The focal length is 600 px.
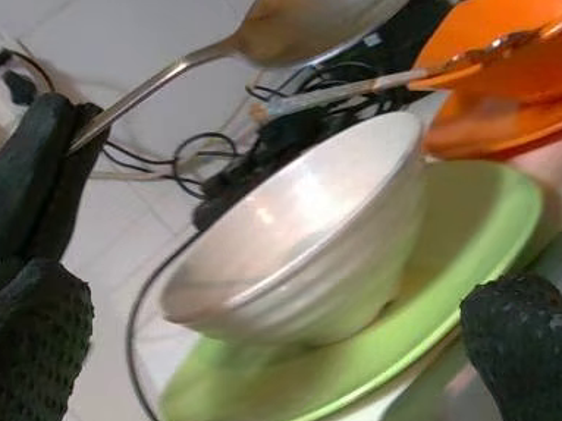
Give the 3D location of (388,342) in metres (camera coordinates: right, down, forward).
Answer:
(0.044, 0.055, 0.244)

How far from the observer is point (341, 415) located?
0.764 feet

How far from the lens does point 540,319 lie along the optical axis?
0.08m

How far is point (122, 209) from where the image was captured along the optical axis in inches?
30.68

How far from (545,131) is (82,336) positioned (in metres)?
0.30

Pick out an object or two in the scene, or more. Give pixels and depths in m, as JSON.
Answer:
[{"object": "white bowl", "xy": [304, 257], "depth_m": 0.215}]

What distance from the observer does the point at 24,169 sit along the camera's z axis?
7.51 inches

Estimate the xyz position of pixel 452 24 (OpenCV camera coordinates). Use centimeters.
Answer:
(12.6, -13.7, 44.7)

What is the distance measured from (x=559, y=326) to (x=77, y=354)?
69mm

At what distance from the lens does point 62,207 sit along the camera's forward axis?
0.20 m

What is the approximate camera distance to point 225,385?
33.2 centimetres

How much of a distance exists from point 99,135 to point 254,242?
0.17m

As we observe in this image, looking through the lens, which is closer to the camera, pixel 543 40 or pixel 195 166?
pixel 543 40

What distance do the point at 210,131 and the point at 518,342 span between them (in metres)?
0.76

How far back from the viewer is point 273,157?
2.091ft

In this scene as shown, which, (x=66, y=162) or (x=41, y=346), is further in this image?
(x=66, y=162)

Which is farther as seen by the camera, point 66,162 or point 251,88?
point 251,88

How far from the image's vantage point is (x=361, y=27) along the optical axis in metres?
0.26
